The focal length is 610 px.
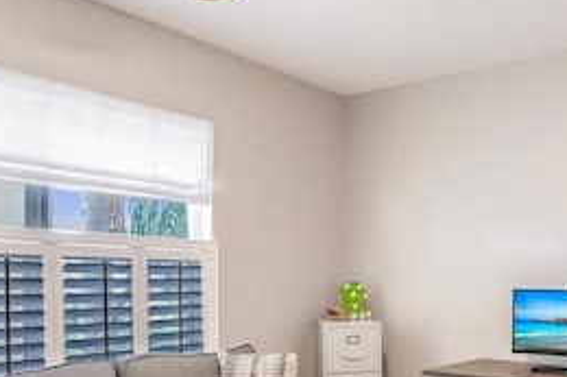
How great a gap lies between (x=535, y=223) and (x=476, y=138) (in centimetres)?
70

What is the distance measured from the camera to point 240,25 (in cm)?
358

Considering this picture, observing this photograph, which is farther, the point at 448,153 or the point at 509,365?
the point at 448,153

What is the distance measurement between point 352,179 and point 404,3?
5.57ft

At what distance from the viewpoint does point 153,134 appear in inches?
144

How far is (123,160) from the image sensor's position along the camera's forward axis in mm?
3525

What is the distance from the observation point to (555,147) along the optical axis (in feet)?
11.4

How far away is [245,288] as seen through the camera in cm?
389

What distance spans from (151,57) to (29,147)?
83 cm

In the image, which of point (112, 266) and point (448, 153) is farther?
point (448, 153)

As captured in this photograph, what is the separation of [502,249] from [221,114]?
1889 mm

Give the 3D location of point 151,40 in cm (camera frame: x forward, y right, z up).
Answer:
(371, -65, 76)

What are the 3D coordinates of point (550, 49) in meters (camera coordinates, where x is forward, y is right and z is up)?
(3.51, 1.57, 0.82)

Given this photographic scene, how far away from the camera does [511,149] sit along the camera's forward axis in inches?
145

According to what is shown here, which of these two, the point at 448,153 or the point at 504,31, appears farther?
the point at 448,153

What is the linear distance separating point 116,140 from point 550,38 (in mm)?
2393

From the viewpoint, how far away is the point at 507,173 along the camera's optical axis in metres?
3.68

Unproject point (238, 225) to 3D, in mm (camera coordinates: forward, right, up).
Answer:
(3934, -241, -245)

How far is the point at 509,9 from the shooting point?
308 centimetres

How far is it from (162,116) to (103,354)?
132 cm

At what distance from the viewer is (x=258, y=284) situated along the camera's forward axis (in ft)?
13.0
